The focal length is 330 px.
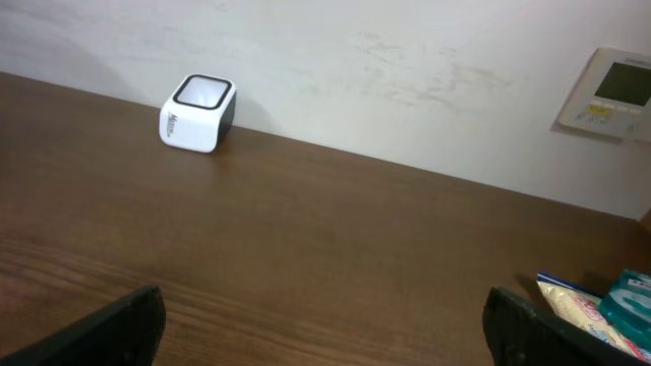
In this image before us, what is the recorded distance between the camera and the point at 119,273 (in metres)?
0.29

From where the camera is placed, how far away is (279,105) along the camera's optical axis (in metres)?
0.61

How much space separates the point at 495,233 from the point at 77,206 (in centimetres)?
53.8

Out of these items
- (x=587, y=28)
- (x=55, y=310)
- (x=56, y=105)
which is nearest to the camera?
(x=55, y=310)

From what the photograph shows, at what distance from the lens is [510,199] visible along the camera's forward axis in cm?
59.1

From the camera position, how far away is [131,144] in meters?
0.49

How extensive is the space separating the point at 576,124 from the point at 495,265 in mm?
336

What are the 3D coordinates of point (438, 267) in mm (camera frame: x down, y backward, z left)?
(101, -386, -136)

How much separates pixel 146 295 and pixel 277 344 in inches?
8.06

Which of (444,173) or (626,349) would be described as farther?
(444,173)

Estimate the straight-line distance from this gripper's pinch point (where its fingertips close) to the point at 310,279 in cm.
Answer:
24.6

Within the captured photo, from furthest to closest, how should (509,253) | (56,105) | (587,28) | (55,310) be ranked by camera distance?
(56,105) → (587,28) → (509,253) → (55,310)

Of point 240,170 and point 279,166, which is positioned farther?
point 279,166

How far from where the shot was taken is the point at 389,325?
301 mm

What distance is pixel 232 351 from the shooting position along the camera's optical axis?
25.2 cm

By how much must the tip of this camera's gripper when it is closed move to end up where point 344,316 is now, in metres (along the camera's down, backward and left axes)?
(0.088, -0.206, -0.020)

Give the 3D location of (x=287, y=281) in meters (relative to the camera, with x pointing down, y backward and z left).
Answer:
(0.098, -0.324, 0.035)

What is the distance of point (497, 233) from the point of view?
0.48 metres

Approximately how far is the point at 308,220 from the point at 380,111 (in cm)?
27.8

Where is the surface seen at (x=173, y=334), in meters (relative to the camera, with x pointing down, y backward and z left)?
(0.119, -0.254, 0.116)

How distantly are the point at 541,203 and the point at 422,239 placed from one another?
0.33 metres

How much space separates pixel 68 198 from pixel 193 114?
19.7 cm

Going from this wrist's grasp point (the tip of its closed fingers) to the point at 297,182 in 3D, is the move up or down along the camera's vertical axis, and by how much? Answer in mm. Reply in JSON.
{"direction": "up", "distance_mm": 34}

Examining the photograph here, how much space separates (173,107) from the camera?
49.5cm

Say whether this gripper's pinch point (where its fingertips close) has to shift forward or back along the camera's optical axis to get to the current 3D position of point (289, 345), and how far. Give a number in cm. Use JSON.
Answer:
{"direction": "forward", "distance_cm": 17.0}

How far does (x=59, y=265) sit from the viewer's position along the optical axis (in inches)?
11.29

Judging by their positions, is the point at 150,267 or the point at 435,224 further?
the point at 435,224
